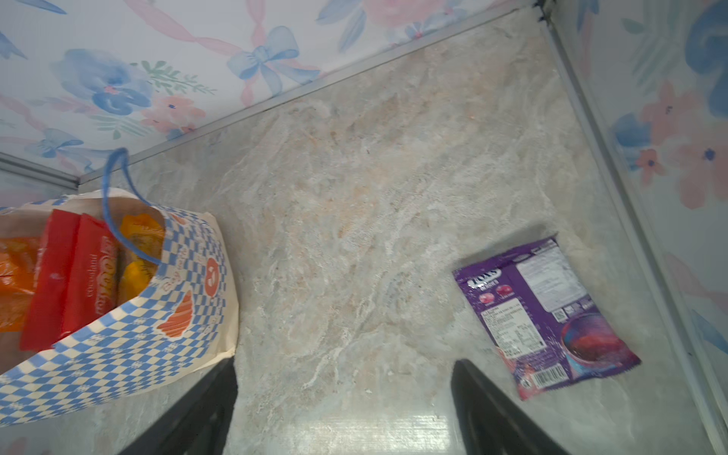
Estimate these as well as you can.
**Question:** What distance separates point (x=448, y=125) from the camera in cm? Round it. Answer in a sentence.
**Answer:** Point (x=448, y=125) is at a depth of 43 cm.

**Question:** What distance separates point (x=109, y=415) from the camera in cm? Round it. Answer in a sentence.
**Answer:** Point (x=109, y=415) is at a depth of 52 cm.

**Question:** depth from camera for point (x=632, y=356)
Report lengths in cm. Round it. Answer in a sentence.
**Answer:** Measured from the camera, point (x=632, y=356) is 29 cm away.

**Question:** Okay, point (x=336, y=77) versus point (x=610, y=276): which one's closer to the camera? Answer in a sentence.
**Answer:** Of point (x=610, y=276) and point (x=336, y=77), the one nearer the lens is point (x=610, y=276).

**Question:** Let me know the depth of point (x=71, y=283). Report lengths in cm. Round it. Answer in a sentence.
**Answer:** The z-distance from the camera to point (x=71, y=283) is 27 cm.

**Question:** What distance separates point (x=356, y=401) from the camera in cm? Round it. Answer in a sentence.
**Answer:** The scene depth at point (x=356, y=401) is 39 cm.

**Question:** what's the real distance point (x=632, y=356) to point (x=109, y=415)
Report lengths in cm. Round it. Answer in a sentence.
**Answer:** Between point (x=632, y=356) and point (x=109, y=415), the distance is 87 cm.

